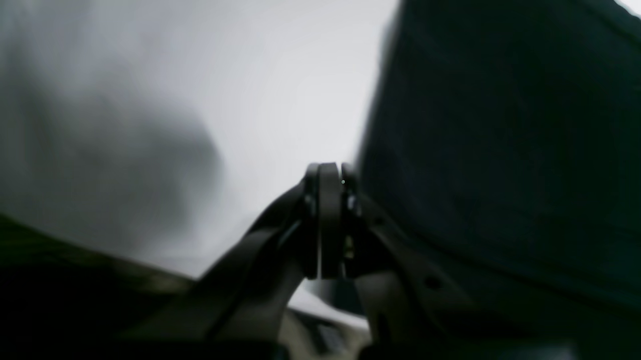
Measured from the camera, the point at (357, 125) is 22 centimetres away.
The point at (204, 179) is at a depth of 22 centimetres.
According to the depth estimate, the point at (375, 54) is 22 centimetres from the camera.
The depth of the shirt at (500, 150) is 22 centimetres.
